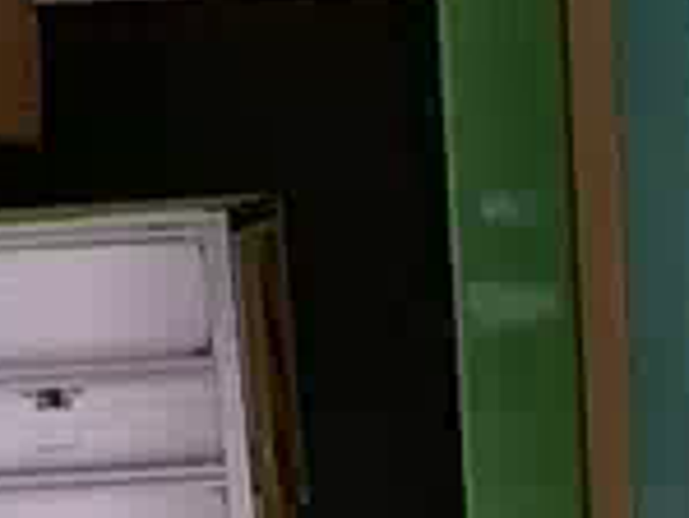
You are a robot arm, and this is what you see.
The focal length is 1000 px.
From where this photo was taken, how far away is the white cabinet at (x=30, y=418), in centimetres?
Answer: Roughly 90.7 centimetres.
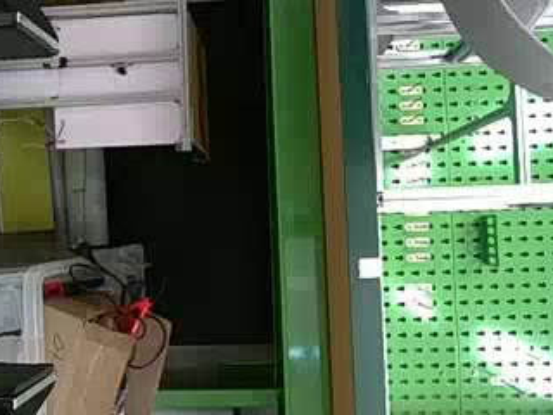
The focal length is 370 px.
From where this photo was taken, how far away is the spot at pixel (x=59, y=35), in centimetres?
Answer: Roughly 87.2 centimetres.
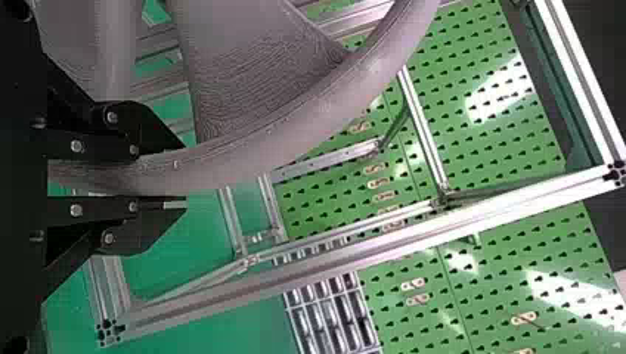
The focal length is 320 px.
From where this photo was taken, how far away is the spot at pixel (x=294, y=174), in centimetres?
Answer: Roughly 109.5 centimetres.
